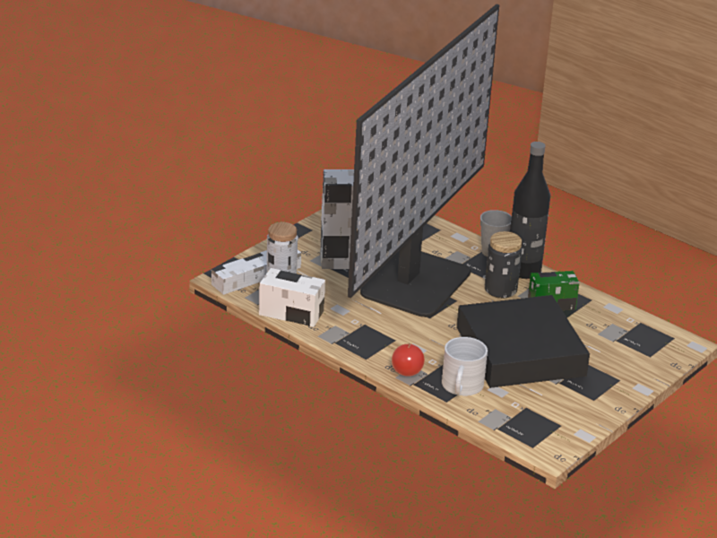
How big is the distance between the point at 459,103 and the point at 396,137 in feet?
0.971

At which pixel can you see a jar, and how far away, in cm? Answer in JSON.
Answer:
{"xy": [503, 264], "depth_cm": 353.5}

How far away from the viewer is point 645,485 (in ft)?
14.801

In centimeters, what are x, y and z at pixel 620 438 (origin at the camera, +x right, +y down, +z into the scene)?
(71.1, 45.8, 467.9)

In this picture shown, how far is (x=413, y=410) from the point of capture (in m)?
3.283

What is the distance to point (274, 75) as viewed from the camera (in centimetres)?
646.4

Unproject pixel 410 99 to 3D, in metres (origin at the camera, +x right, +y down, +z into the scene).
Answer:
(0.098, -0.323, 3.285)

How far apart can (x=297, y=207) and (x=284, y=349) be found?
2.656 feet

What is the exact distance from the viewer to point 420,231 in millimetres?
3572

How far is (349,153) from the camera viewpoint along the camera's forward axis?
19.598 feet

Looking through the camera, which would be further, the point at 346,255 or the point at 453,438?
the point at 453,438

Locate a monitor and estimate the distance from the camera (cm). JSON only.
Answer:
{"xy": [419, 171], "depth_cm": 344.1}

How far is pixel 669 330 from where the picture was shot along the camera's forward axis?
351.3cm

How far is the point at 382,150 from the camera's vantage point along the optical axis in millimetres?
3235

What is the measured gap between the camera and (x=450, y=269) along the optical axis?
11.986ft

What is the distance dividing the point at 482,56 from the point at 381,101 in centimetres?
47.3

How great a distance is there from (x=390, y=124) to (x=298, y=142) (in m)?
2.813

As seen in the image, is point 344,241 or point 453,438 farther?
point 453,438

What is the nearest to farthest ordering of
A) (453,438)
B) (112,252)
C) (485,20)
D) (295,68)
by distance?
(485,20)
(453,438)
(112,252)
(295,68)
